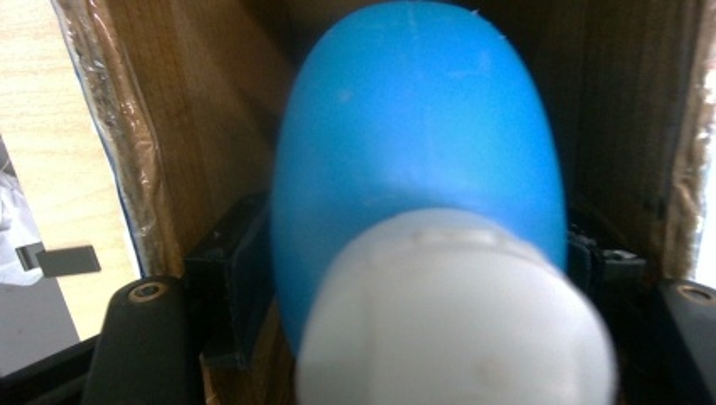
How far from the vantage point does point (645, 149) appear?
2.63 inches

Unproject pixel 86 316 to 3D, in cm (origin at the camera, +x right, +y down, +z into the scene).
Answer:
(-21.9, 9.2, 29.3)

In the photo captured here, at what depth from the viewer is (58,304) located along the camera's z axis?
1069 millimetres

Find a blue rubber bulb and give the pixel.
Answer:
[417,144]

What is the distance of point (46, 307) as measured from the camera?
107.5 centimetres

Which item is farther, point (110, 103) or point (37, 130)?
point (37, 130)

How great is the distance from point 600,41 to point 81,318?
0.37 meters

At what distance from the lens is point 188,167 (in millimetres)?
77

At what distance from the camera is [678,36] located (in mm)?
58

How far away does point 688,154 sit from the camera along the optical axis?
0.06 meters

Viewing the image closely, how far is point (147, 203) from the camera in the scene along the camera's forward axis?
0.218 ft

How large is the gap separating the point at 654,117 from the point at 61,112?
0.31 metres

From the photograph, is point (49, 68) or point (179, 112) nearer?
point (179, 112)

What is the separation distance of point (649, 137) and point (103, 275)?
1.104ft

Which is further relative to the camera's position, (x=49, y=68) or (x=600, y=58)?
(x=49, y=68)

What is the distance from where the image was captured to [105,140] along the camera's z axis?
6.2 cm

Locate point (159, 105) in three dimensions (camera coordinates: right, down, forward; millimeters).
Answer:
(-35, -17, 64)

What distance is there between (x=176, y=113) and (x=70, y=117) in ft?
0.76
